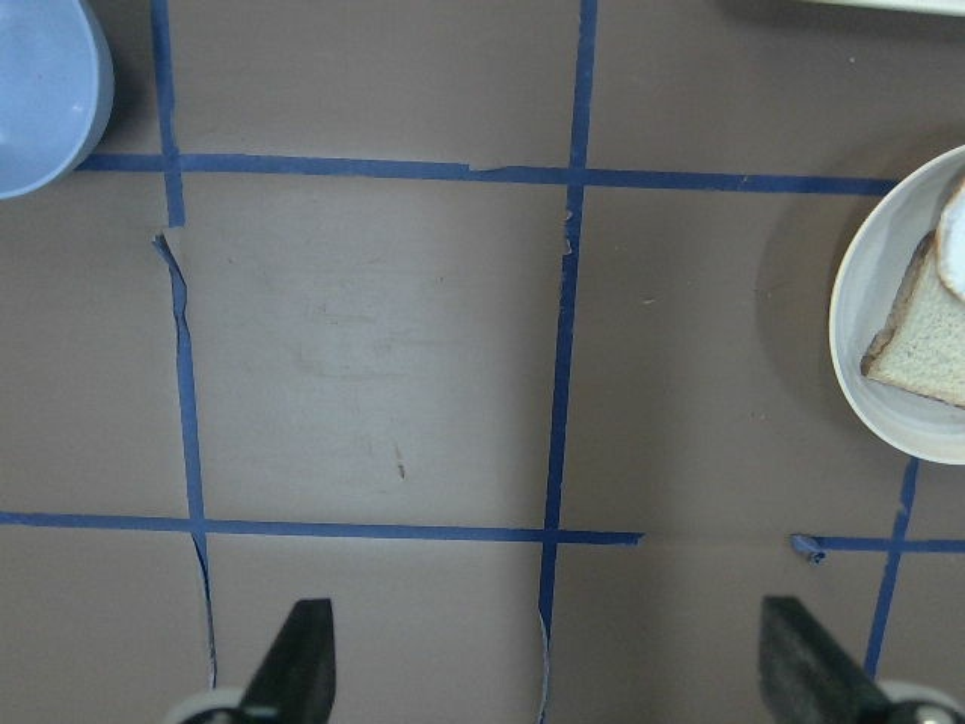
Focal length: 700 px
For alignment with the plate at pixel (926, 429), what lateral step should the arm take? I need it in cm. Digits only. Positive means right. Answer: 27
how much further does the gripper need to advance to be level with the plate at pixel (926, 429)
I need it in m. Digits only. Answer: 0.29
